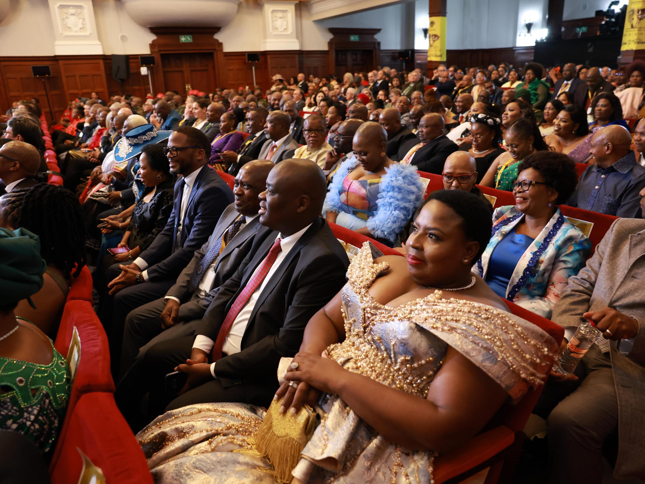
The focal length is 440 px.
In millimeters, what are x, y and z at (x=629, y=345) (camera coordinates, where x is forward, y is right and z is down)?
(1503, 1071, 360)

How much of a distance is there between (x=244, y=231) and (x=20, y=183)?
1.90 metres

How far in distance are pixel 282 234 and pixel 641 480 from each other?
1810 millimetres

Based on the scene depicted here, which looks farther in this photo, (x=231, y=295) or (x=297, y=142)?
(x=297, y=142)

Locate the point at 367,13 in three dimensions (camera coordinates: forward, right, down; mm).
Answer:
(17932, 1845, -9324)

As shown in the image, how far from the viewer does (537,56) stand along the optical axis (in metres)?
14.7

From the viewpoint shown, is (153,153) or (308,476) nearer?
(308,476)

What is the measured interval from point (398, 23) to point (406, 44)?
0.94m

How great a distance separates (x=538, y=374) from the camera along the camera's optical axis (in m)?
1.16

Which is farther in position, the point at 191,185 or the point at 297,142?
the point at 297,142

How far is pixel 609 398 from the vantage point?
61.9 inches

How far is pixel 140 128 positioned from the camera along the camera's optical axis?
467 cm

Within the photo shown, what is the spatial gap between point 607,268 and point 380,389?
1.21 metres

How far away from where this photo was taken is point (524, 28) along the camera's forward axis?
18.8 m

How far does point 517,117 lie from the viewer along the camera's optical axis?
4.44 metres

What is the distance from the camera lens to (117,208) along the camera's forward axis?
4.09m

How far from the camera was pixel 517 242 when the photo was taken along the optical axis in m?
2.16

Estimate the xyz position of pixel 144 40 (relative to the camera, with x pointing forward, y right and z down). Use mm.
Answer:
(14574, -5787, -6544)

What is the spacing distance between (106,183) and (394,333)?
412cm

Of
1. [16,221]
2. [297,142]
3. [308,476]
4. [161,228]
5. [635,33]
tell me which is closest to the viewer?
[308,476]

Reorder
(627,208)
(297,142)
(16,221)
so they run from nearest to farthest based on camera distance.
(16,221) → (627,208) → (297,142)

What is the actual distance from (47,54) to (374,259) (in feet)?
50.4

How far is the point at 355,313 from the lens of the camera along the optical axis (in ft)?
4.74
